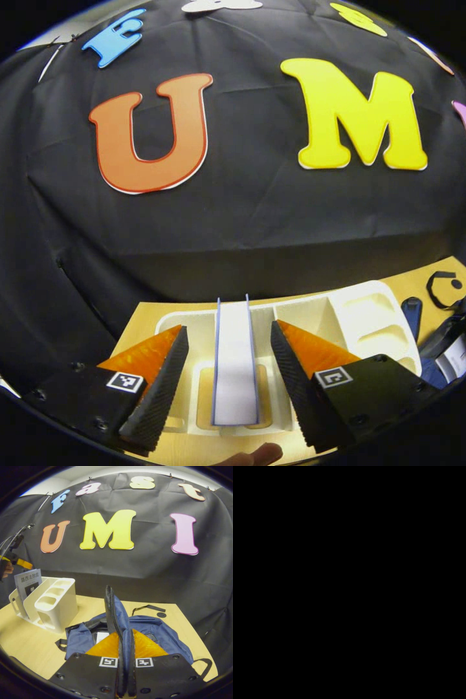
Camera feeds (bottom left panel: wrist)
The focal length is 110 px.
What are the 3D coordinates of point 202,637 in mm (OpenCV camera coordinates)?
(745, 521, 564)

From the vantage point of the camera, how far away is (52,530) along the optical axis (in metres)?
0.666

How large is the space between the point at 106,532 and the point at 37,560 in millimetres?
659

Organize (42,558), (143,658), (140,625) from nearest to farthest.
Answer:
(143,658) → (140,625) → (42,558)

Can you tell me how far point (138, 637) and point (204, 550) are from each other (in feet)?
2.179

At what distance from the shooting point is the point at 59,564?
0.732 m

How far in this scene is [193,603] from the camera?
56.0cm

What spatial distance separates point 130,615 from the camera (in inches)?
20.93

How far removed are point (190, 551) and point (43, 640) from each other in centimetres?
86.6

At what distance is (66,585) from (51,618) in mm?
213

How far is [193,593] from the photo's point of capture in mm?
550

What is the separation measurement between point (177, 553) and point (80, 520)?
69.3cm

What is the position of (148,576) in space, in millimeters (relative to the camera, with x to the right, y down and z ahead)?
(186, -43, 597)

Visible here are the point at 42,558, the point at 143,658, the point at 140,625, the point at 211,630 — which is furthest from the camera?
the point at 42,558

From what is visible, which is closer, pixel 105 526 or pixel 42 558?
pixel 105 526

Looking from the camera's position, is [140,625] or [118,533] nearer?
[140,625]

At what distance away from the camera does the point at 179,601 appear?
1.978 ft

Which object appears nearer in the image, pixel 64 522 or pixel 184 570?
pixel 184 570

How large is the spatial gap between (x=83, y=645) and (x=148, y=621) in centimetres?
26.3

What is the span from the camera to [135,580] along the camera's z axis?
624mm

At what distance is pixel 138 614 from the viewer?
53.3cm

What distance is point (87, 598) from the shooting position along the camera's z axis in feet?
2.320

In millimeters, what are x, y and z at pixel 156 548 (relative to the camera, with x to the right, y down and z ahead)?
(218, -224, 539)
